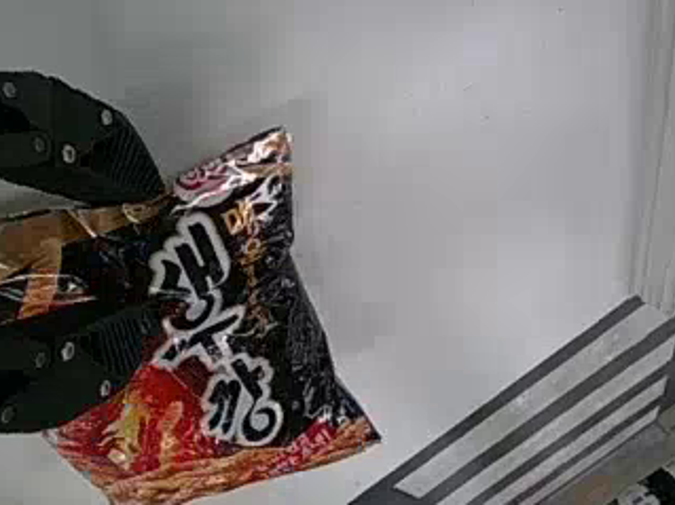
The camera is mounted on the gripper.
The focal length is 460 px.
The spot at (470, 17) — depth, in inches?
9.4 inches.

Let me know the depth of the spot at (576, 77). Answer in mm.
295 millimetres.

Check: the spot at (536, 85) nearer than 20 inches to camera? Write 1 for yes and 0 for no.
1

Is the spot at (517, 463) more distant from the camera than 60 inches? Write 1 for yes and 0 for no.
1

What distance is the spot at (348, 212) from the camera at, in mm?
281 millimetres.

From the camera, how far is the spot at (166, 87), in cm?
19.2 centimetres.

